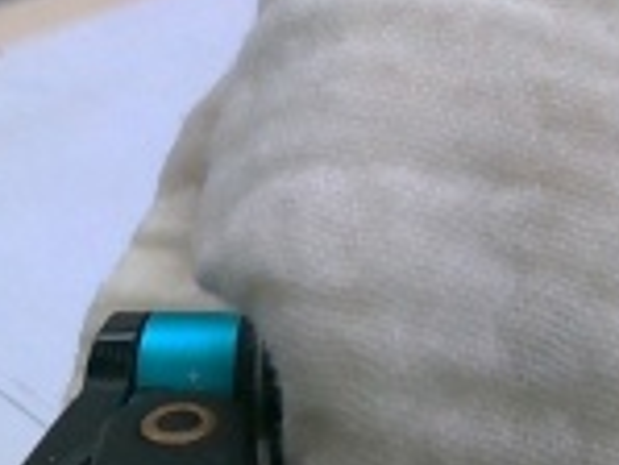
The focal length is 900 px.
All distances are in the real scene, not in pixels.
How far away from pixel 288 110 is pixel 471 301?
2.7 cm

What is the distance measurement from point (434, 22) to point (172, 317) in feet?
0.124

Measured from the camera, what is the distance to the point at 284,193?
8.3 cm

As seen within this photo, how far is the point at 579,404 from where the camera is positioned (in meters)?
0.072

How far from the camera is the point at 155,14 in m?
0.470

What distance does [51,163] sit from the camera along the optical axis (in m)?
0.355

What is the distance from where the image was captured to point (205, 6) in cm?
48.5

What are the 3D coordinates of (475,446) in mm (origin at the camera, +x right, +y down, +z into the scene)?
(14, 17, 73)

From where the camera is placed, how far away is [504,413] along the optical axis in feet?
0.239

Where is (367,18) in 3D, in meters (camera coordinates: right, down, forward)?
(0.006, -0.021, 0.087)

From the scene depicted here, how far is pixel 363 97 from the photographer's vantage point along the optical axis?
0.276 feet

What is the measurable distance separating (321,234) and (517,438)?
0.078 feet

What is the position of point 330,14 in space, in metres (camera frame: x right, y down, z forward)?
(0.002, -0.021, 0.089)

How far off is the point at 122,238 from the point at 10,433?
9.0 cm

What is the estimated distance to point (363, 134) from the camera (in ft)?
0.271

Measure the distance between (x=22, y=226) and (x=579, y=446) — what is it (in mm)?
279

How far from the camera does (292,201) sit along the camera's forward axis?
8.2 cm

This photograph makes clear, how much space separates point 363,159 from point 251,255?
1.3 cm
